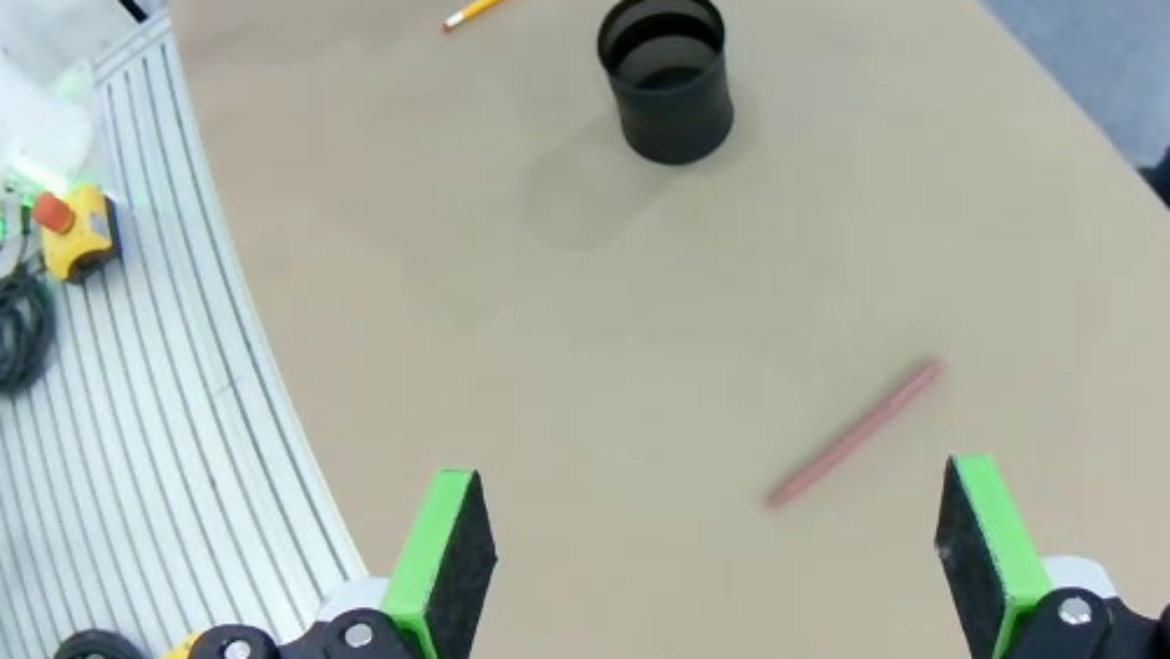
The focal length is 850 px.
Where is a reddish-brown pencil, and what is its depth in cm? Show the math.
Position in the image: (853, 433)
Edges: (769, 506), (940, 361)
Size in pixels = √((940 − 769)² + (506 − 361)²) = 224 px
Physical size ≈ 14.1 cm
Distance = focal length × physical size ÷ size in pixels = 850 × 14.1 ÷ 224 = 53.5 cm
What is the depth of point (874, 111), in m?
0.60
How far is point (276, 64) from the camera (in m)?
0.67
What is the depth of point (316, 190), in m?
0.62
